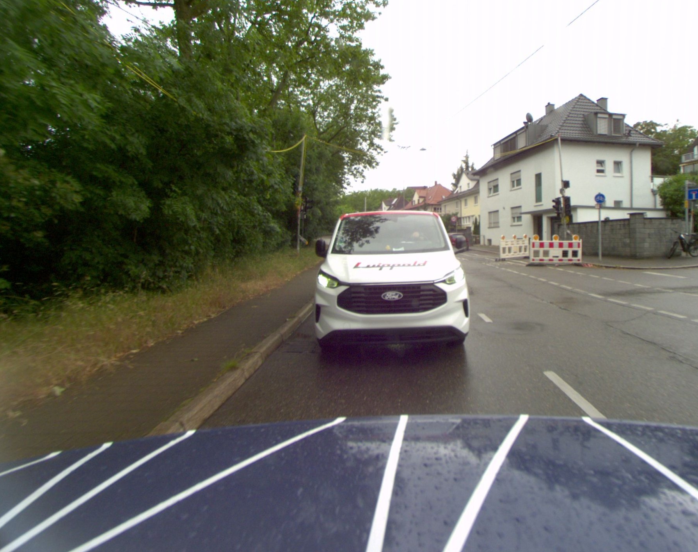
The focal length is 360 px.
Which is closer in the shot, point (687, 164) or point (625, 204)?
point (625, 204)

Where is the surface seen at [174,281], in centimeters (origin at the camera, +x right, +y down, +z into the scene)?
(-373, 8, 862)

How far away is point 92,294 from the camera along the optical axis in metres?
7.15

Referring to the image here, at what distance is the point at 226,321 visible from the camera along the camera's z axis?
704 centimetres

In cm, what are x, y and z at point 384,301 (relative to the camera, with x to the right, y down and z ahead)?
(45, 29, 428)

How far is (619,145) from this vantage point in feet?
71.2

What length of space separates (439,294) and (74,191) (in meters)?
5.35

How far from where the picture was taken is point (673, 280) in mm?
9114

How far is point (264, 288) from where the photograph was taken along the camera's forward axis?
390 inches

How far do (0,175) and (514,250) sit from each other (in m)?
17.9

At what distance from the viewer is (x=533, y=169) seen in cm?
2435

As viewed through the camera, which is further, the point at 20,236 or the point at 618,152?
the point at 618,152

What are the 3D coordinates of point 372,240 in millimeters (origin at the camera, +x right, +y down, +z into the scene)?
(457, -629, 6314)

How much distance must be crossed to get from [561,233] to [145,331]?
65.9ft

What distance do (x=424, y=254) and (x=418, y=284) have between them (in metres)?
1.00

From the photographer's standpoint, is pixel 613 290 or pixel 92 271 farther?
pixel 613 290

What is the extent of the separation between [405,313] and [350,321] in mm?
619

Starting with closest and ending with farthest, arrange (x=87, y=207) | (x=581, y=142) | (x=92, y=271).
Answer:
1. (x=87, y=207)
2. (x=92, y=271)
3. (x=581, y=142)

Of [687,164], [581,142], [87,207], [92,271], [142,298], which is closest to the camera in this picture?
[87,207]

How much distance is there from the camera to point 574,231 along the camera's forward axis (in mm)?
17375

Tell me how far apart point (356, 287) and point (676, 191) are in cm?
2447

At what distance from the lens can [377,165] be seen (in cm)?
2810

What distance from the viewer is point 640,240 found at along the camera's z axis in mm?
12882
